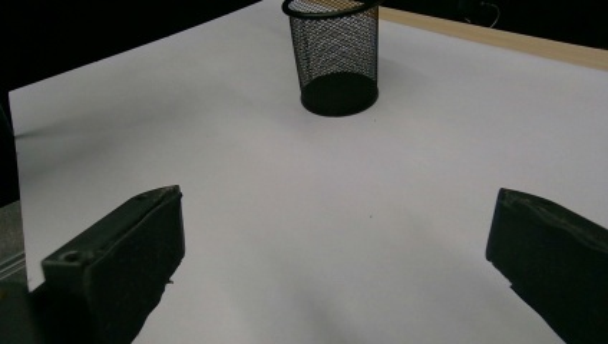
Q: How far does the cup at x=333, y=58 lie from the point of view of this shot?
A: About 0.269 m.
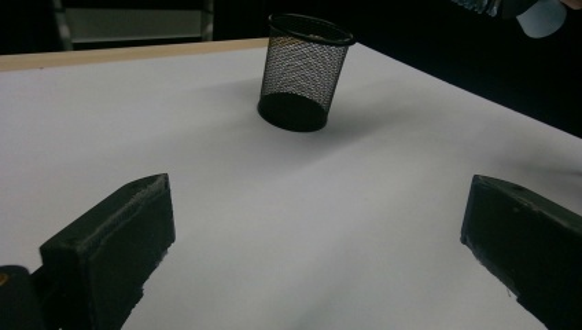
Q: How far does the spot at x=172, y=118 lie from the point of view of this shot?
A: About 0.294 m.
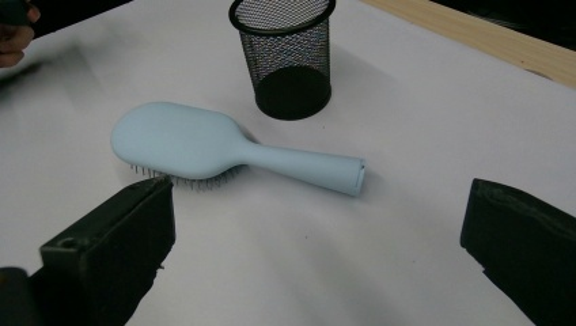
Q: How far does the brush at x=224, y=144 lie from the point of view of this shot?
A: About 0.245 m.
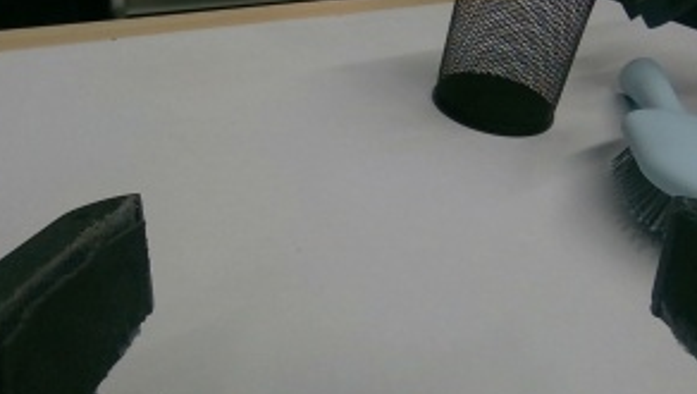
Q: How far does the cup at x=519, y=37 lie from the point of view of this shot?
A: About 0.290 m.
